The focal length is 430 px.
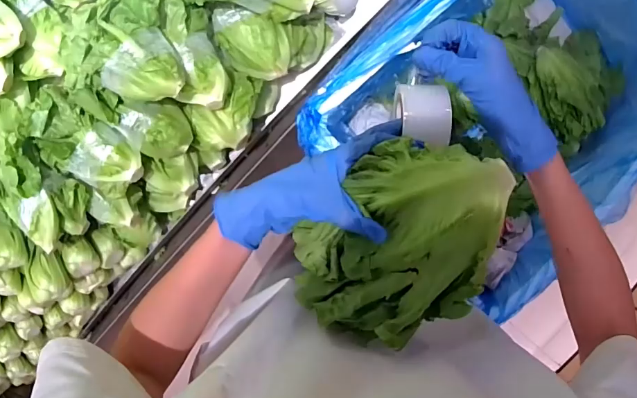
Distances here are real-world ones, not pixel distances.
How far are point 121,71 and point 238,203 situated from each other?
0.699 ft

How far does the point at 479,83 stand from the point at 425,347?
0.23 m

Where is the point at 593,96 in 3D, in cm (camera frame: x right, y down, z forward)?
(47.9, -16.2, 61.6)

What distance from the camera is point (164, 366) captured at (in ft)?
1.17

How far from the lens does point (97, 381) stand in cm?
25.1

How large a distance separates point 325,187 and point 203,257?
12.4cm

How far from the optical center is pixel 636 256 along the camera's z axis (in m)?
1.38

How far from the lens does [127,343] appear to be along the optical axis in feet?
1.14

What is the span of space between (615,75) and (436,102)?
0.63m

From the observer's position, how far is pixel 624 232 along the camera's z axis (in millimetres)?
1468

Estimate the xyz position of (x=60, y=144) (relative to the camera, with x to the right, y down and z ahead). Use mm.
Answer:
(-322, -54, 458)

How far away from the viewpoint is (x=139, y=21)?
16.63 inches

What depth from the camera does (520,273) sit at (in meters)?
0.63

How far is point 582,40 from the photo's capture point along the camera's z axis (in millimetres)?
679

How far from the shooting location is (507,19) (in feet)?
2.28

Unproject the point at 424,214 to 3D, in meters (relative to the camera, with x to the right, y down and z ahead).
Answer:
(0.074, 0.012, 0.292)

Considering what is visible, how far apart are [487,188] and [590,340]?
0.650 ft
